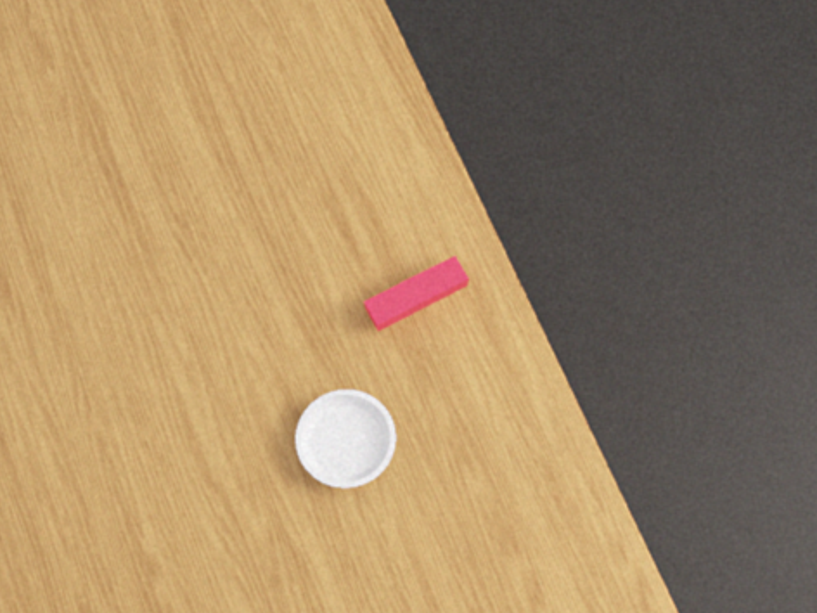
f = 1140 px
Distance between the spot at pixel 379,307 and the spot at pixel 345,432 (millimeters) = 114
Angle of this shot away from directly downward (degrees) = 18
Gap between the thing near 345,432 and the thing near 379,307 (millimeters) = 61
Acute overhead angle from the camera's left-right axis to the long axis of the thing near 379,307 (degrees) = 28
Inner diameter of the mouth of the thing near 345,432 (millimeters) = 77
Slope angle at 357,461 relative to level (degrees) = 0
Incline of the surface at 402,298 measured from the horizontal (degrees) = 1
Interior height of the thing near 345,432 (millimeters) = 11
